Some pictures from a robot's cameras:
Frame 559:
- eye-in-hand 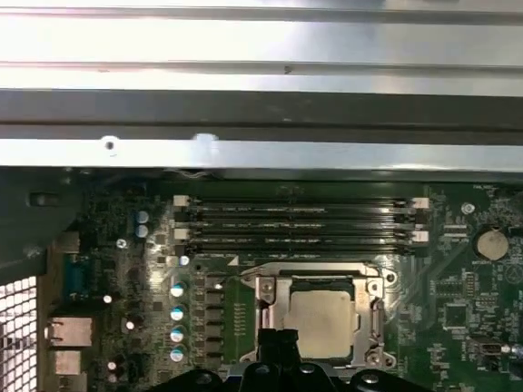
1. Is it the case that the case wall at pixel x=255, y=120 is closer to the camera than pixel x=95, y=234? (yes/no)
Yes
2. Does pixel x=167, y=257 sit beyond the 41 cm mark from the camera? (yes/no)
No
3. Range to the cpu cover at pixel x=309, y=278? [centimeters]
23.2
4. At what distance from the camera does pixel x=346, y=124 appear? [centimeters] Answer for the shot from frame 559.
8.7
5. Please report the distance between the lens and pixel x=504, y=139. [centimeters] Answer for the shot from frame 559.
9.0
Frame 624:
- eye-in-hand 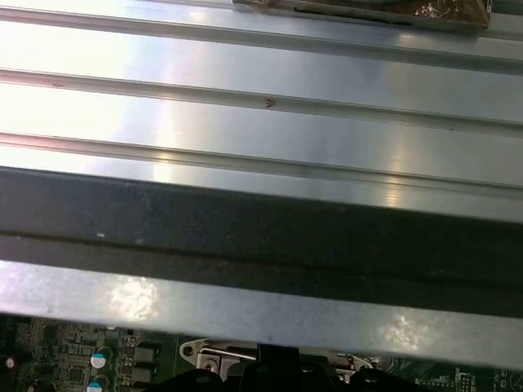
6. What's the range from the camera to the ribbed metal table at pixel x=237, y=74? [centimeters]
22.9
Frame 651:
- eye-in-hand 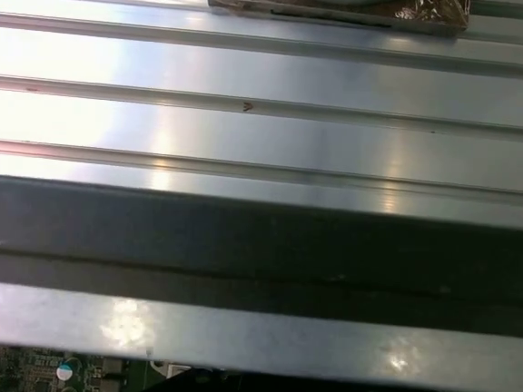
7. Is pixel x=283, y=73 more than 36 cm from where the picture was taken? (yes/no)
No
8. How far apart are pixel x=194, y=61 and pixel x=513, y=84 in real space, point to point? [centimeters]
19.9
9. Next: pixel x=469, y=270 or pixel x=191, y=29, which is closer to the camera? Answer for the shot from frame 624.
pixel x=469, y=270
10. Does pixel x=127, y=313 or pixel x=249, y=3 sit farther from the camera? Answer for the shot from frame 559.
pixel x=249, y=3
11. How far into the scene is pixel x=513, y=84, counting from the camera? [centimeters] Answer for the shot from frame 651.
22.8
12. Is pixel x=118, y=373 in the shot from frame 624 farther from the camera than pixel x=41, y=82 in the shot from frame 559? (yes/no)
No
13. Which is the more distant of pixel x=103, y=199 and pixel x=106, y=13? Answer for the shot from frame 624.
pixel x=106, y=13
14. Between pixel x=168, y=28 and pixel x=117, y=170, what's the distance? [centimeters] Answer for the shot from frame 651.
9.5
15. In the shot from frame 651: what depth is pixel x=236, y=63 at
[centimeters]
22.6
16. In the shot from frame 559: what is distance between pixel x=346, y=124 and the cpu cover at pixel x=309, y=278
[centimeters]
16.1
